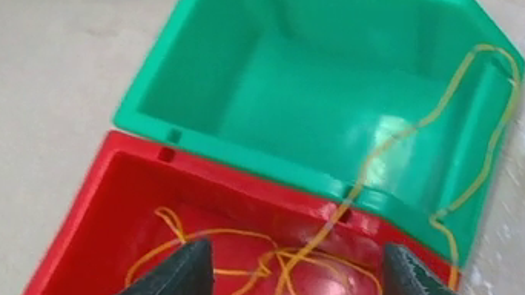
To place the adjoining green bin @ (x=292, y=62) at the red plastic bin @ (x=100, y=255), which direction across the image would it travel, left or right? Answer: left
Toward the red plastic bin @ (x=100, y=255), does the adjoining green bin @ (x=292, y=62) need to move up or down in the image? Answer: down
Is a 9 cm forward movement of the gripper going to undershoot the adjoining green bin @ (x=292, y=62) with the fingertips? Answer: yes
